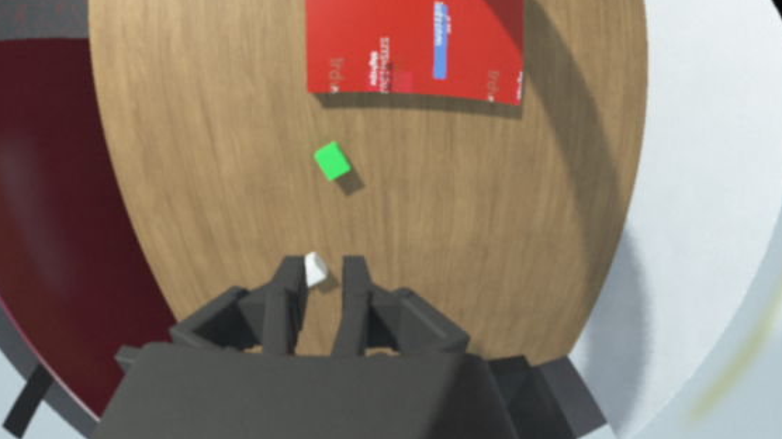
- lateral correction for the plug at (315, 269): 3.1 centimetres left.
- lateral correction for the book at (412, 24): 7.6 centimetres right.
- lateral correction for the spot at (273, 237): 8.7 centimetres left.
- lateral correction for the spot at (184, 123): 18.3 centimetres left.
